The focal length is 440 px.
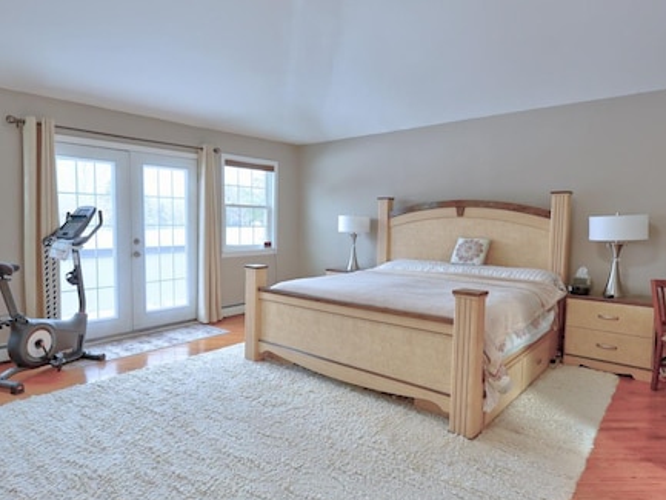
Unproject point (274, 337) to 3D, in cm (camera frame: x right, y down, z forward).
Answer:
(-50, 74, 364)

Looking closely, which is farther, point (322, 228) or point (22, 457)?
point (322, 228)

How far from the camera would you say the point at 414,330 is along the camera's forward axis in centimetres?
286

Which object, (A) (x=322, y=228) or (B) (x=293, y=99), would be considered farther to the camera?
(A) (x=322, y=228)

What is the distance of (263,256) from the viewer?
19.4 ft

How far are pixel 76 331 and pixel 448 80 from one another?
3983 mm

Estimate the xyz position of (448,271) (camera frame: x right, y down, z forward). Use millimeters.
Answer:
(1105, 215, 4476)

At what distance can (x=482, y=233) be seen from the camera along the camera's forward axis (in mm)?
4747

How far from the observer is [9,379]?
3.13m

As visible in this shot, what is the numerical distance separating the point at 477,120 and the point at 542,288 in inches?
77.3

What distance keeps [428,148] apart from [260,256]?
2501 mm

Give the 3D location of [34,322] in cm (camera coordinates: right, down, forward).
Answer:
(-240, 58, 327)

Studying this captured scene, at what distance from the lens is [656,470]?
241 centimetres

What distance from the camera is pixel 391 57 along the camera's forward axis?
384 centimetres

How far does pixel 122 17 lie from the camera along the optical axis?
2886 millimetres

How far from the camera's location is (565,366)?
3.99m

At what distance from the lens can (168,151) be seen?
15.4 feet

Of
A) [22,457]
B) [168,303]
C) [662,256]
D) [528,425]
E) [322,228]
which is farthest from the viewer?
[322,228]

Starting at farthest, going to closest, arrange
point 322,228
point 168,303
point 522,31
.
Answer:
point 322,228, point 168,303, point 522,31

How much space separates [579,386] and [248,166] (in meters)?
4.19

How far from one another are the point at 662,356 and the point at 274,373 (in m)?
2.90

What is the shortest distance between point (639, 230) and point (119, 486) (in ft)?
13.2

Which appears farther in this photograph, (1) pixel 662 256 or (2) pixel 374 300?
(1) pixel 662 256
